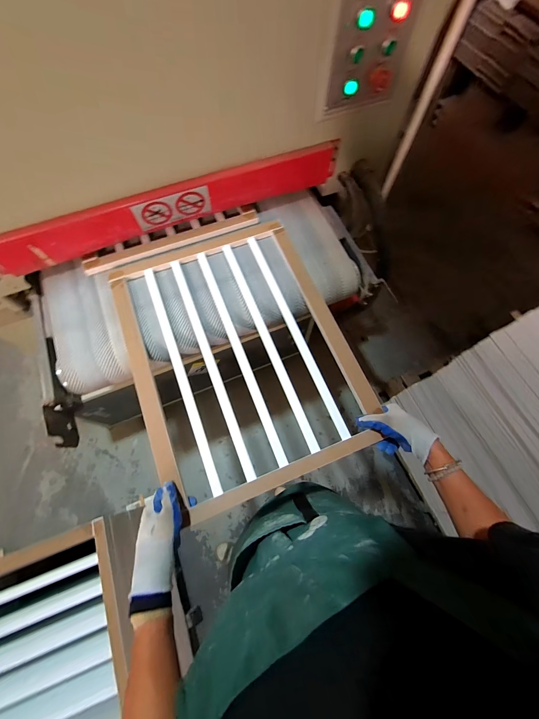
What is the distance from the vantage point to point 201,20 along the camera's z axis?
0.551 metres

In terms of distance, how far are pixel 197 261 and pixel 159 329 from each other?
0.680 feet

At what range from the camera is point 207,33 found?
565mm

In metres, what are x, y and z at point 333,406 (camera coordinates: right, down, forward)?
(0.135, 0.101, 0.609)

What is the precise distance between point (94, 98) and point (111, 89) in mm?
43

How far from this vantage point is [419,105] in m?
0.703

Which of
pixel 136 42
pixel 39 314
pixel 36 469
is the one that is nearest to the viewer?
pixel 136 42

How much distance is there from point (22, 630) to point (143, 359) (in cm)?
132.5

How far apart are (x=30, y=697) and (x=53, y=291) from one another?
1.522 metres

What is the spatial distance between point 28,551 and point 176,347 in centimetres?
120.6

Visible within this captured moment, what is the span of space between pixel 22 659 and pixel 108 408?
37.46 inches

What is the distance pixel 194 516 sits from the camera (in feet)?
1.771

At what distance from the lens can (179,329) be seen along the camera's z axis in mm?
691

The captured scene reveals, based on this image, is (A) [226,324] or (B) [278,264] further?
(B) [278,264]

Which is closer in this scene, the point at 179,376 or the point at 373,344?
the point at 179,376

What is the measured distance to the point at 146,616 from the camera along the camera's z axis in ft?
1.376

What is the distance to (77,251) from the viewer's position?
732 mm

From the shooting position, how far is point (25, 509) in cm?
149.0

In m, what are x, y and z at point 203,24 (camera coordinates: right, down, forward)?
(-0.128, -0.649, 0.555)

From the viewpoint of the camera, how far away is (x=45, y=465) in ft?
5.009

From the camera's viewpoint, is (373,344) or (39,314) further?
(373,344)

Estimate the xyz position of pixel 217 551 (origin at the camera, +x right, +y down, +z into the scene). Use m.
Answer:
(-0.253, 0.937, 1.391)

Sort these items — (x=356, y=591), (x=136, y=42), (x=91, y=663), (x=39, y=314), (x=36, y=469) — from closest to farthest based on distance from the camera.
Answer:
(x=356, y=591) < (x=136, y=42) < (x=39, y=314) < (x=91, y=663) < (x=36, y=469)
